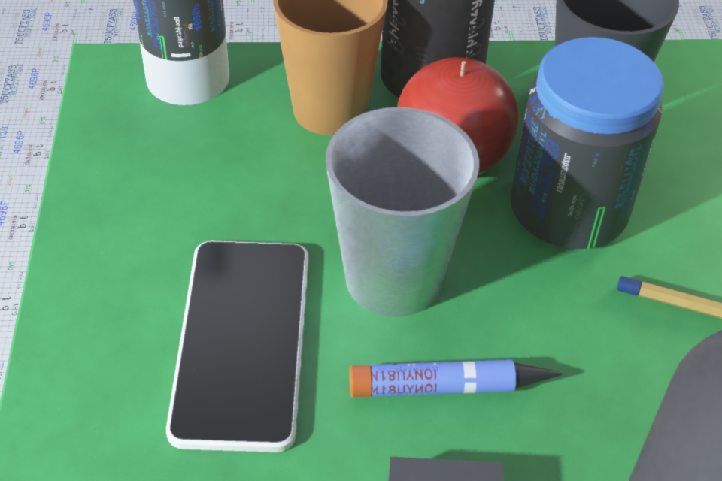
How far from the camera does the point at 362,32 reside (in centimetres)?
69.6

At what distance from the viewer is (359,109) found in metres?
0.76

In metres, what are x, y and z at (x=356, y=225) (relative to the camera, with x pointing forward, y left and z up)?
(0.601, 0.003, 0.008)

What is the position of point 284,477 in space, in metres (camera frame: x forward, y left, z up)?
(0.594, 0.041, -0.127)

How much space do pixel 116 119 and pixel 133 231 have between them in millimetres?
106

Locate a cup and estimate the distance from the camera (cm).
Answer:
(329, 58), 70.6 cm

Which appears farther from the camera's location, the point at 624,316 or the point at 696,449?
the point at 624,316

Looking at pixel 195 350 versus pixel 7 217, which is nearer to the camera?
pixel 195 350

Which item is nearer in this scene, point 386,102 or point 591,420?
point 591,420

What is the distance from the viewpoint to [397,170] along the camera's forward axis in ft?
2.17

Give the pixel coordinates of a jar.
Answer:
(586, 141)

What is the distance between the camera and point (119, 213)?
716mm

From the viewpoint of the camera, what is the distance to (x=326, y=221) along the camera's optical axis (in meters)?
0.72

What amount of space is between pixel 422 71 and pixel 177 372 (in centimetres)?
24.9

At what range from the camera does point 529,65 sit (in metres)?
0.82

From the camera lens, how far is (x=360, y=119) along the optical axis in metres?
0.63

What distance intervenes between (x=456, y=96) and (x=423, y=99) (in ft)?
0.07

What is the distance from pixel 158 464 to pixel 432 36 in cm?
33.4

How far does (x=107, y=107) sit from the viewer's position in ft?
2.56
